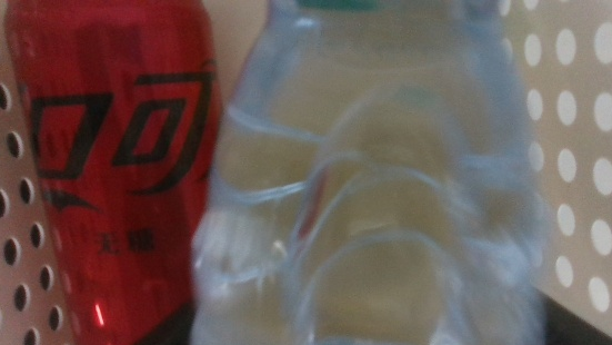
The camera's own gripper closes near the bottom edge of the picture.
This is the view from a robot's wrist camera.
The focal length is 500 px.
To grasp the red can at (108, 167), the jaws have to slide left.
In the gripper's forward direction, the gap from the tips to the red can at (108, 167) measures 5.6 centimeters.
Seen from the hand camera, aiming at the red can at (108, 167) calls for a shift up.
